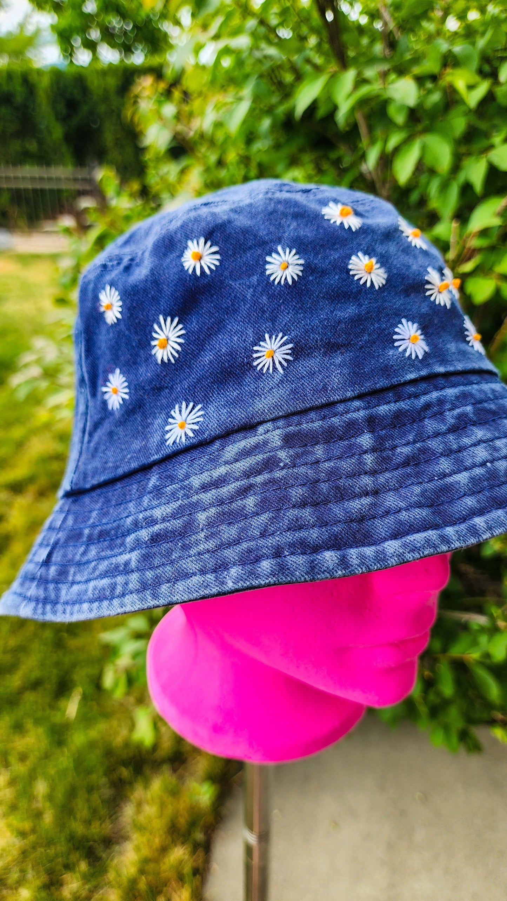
> What depth does the camera see the hat crown near (252, 321) at?
Roughly 32.6 cm from the viewpoint.
> What distance is the point at (167, 355) from the camera at?
34.1 cm from the camera.
> Distance from the hat crown near (252, 321) to the pink mannequin head near (293, 660)?
Just about 16.5 cm.
> Tell me if the point at (110, 299) is nearer to the camera than 64 cm.
Yes
> What's the depth to the point at (117, 295)?
Maybe 35.7 cm.
> distance from camera to the pink mannequin head near (293, 660)?
Maybe 34.1 cm.
